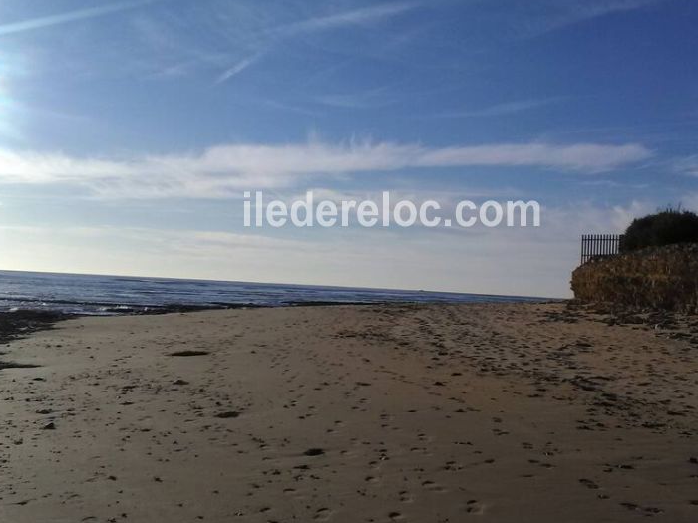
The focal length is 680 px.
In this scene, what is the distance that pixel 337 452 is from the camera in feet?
24.7

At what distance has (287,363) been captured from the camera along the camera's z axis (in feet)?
49.9

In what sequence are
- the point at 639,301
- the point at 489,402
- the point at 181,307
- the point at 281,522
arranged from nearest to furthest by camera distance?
the point at 281,522 < the point at 489,402 < the point at 639,301 < the point at 181,307

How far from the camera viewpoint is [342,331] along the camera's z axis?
2321 cm

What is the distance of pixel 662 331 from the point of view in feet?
58.2

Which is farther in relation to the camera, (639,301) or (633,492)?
(639,301)

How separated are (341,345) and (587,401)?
952cm

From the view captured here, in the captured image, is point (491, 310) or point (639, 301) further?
point (491, 310)

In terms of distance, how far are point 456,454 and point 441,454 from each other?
16cm

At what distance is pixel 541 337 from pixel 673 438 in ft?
37.1

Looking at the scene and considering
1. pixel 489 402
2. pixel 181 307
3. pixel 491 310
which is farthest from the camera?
pixel 181 307

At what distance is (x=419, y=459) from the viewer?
280 inches

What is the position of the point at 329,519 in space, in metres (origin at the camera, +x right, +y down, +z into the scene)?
(-0.14, 2.02, 5.55)

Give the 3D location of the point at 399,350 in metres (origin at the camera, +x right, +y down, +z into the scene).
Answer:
(1.29, 2.22, 17.30)

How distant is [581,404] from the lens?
9.69 m

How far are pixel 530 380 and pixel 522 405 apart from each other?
2.44 metres

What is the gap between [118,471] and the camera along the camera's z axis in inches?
280

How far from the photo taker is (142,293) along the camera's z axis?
228 ft

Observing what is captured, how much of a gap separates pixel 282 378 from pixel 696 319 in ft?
43.8

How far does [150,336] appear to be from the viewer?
76.6ft

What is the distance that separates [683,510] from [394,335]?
16.2 metres

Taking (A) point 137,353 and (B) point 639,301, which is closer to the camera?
(A) point 137,353

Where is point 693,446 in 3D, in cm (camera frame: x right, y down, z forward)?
(374, 201, 735)
